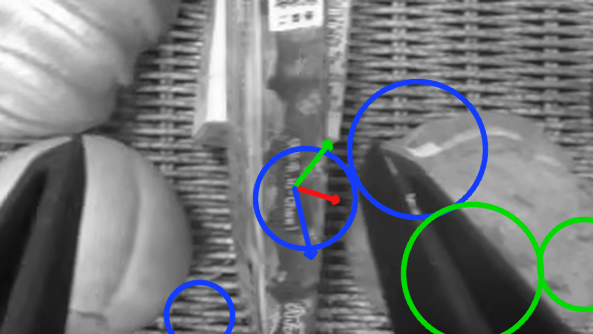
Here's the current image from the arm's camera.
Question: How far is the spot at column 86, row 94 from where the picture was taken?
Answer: Around 18.2 centimetres.

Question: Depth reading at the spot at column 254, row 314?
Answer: Approximately 18.8 centimetres.

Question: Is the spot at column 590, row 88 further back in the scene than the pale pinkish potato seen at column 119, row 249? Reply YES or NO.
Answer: YES

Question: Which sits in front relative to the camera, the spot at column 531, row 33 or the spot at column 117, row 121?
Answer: The nearer one is the spot at column 117, row 121.

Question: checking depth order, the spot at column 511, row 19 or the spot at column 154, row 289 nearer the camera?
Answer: The closer one is the spot at column 154, row 289.

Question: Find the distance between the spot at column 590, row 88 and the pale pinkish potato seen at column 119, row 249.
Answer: Around 19.4 centimetres, point to point.

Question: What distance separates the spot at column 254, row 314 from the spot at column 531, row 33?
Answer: Estimated: 15.7 centimetres.

